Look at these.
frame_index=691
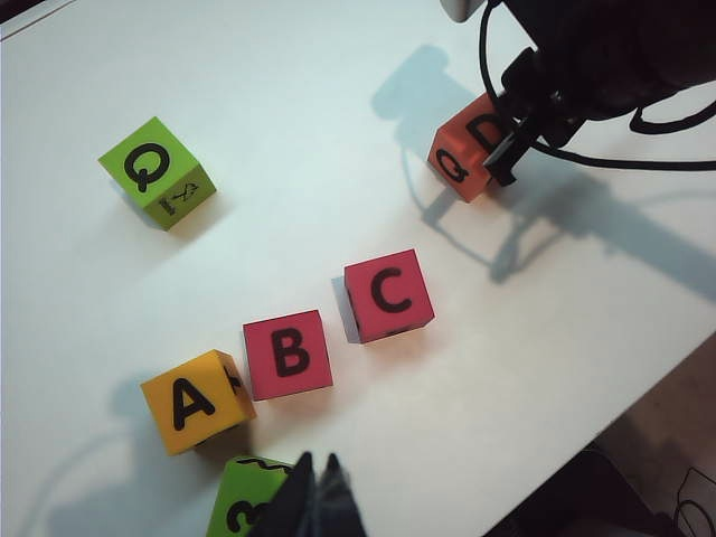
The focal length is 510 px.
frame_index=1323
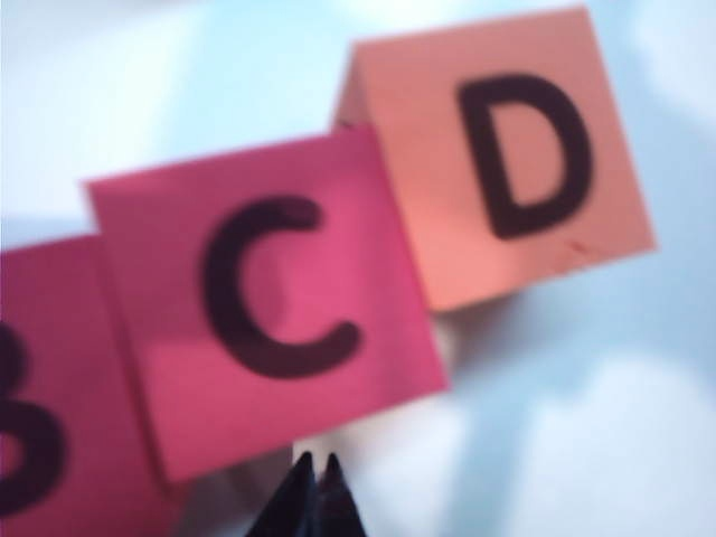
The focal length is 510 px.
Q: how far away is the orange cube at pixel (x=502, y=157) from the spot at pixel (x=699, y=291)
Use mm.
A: 107 millimetres
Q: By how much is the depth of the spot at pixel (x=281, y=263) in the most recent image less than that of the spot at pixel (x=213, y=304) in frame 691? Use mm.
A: 301 millimetres
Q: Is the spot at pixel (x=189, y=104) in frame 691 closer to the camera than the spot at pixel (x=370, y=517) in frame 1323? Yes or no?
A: no
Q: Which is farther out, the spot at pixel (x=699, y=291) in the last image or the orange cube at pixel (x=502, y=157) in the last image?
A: the spot at pixel (x=699, y=291) in the last image
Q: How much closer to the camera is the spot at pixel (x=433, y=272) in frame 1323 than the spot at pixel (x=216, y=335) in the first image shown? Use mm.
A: 291 millimetres
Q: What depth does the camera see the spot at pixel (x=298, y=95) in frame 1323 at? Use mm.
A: 142 millimetres
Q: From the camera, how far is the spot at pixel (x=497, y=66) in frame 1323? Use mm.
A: 99 millimetres
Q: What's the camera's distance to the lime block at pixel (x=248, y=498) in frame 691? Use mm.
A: 311 millimetres
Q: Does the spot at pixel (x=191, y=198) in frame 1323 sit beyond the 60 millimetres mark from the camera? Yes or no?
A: yes
